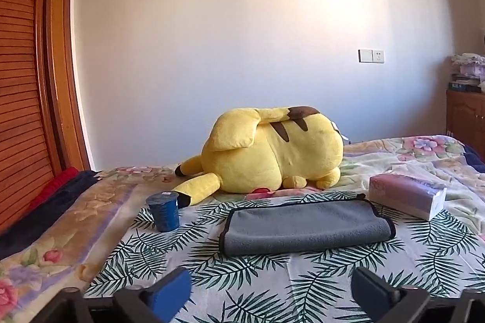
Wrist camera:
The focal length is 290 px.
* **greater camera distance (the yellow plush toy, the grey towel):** yellow plush toy
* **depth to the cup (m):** 0.536
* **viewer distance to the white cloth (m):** 0.371
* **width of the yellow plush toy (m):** 0.217
